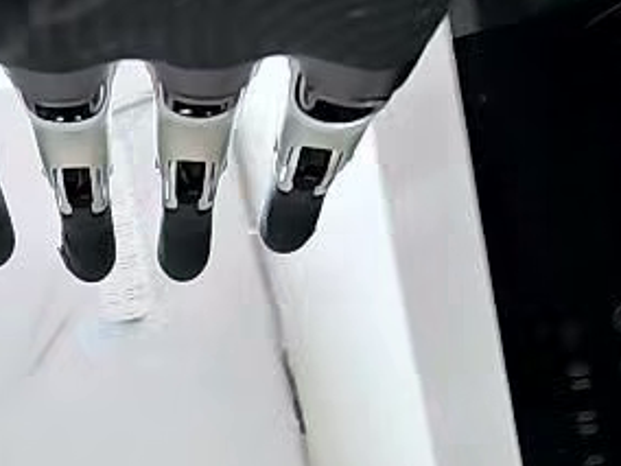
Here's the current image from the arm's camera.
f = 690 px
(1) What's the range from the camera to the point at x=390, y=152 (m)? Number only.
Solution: 0.364
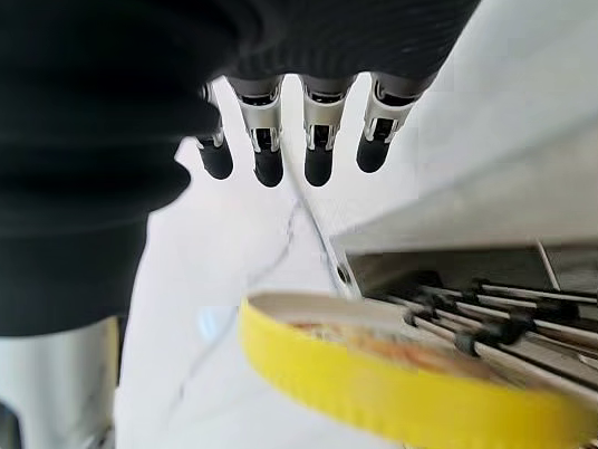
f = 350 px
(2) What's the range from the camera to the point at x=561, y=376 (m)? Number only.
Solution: 0.122
